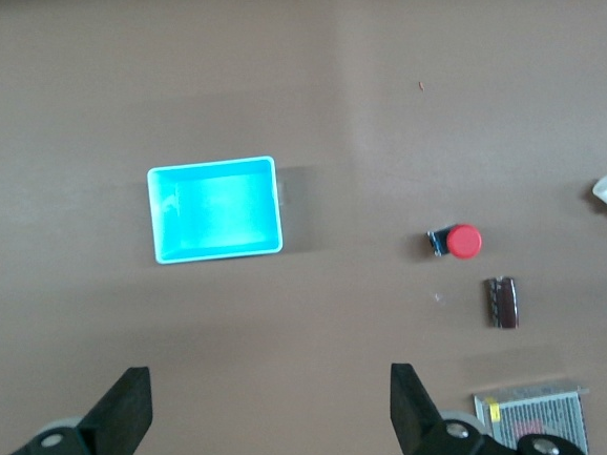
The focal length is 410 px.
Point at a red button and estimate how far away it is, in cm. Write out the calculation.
Location: (464, 240)
Opposite edges: (446, 241), (481, 241)
Span in pixels = 481 - 446 = 35 px
Actual span ~ 3.8 cm
Distance = focal length * actual span / span in pixels = 410 * 3.8 / 35 = 44.5 cm
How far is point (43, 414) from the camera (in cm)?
53.0
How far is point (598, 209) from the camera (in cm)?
52.5
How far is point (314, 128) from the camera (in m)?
0.526
